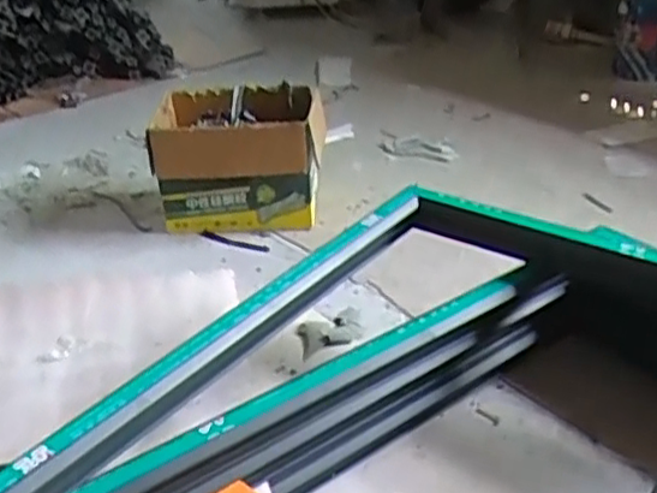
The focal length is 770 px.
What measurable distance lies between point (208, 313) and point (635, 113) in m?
1.277

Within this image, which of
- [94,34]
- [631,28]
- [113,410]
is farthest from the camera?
[94,34]

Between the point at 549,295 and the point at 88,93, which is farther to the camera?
the point at 88,93

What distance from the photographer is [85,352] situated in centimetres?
127.8

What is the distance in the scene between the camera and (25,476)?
0.699m

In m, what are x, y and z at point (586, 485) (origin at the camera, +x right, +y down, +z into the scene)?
(0.341, 0.315, 1.010)

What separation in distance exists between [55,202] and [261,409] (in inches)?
45.12

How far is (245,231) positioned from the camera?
5.446 ft

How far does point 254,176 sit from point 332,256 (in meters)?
0.606

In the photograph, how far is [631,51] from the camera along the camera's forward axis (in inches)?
81.10

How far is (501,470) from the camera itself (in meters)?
1.052

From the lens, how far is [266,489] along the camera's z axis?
93.8 cm

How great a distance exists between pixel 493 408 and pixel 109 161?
50.95 inches

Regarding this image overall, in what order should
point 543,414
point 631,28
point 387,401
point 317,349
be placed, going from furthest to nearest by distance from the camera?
1. point 631,28
2. point 317,349
3. point 543,414
4. point 387,401

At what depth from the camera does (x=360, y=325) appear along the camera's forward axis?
135.4 centimetres

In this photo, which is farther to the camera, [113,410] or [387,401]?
[387,401]

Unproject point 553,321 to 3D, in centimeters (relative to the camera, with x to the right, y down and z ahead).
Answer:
(33.7, 11.3, 114.6)

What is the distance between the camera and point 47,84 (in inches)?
97.89

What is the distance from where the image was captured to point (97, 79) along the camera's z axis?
2.544 m

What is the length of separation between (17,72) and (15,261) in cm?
107.0

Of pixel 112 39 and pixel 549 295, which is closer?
pixel 549 295

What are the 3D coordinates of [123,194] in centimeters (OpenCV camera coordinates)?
(-50.0, -12.7, 186.8)

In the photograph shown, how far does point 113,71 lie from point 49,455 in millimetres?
2041
